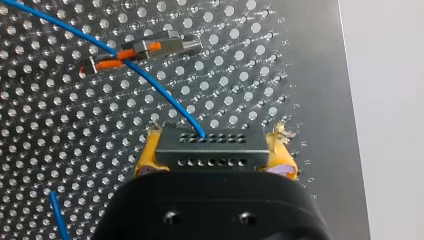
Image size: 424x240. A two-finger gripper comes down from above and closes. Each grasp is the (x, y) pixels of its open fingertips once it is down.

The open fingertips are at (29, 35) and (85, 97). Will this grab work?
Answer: No

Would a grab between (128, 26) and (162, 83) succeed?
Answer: Yes

